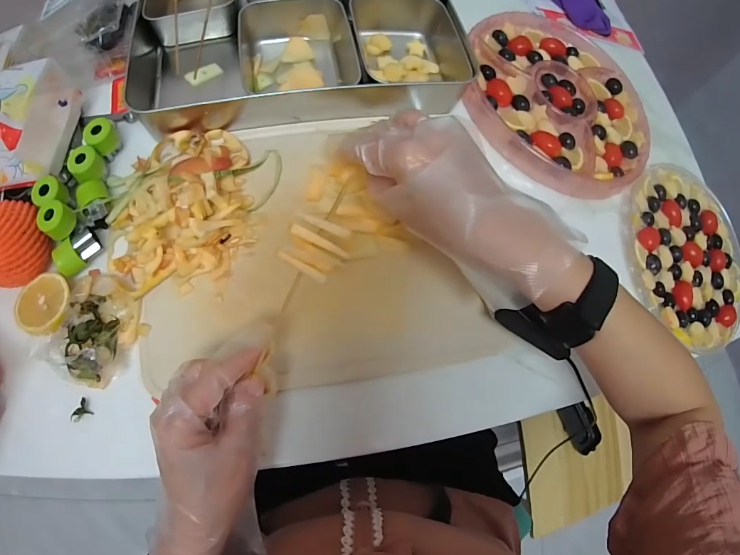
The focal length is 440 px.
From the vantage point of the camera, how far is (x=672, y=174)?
0.451 m

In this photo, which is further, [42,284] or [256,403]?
[42,284]

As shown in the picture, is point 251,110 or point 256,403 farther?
point 251,110

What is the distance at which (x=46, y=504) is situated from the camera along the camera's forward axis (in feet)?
2.439

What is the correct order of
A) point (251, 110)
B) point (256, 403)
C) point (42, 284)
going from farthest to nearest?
point (251, 110), point (42, 284), point (256, 403)

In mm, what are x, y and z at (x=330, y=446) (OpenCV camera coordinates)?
(-31, 140, 345)

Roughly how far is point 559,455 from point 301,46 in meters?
0.696

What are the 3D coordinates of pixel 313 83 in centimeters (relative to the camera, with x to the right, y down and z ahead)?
(-5.2, -19.2, 40.1)

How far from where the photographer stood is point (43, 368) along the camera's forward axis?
1.005 feet

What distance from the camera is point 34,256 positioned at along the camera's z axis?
297 mm

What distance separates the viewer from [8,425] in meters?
0.285

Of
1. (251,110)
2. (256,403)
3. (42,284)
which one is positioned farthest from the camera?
(251,110)

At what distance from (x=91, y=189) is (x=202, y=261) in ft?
0.445

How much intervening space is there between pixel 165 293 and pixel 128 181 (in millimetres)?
118

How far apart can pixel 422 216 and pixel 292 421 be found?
0.626 feet

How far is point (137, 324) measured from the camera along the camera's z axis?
0.329 metres

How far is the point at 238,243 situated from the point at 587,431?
0.656m

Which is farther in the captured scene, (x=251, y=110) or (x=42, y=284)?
(x=251, y=110)

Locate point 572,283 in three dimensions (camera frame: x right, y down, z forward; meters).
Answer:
(0.134, 0.003, 0.267)

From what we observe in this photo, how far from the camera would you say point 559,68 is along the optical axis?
0.461 metres

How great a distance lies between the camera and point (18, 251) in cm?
28.2

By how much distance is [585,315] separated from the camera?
0.260 m

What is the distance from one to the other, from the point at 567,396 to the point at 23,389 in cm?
51.5
